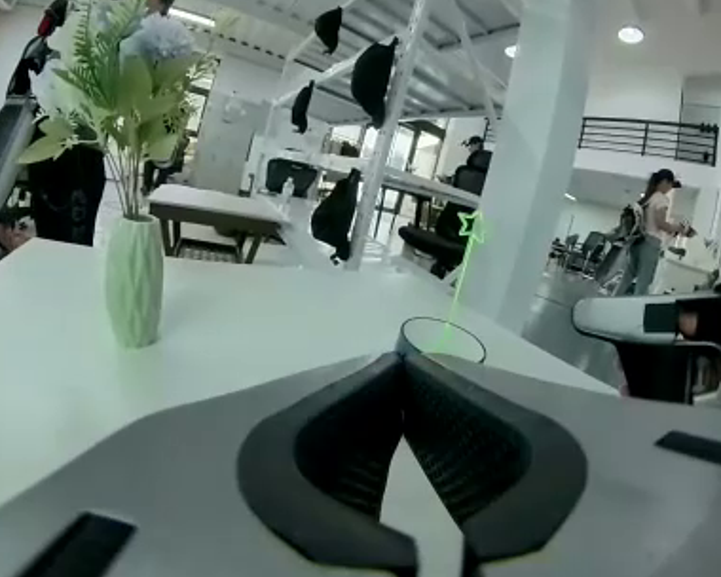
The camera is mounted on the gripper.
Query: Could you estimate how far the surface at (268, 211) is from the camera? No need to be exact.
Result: 6 feet.
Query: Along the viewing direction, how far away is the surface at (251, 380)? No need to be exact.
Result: The surface at (251, 380) sits about 1 foot away.
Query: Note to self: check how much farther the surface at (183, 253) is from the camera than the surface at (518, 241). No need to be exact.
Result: About 3 feet further away.
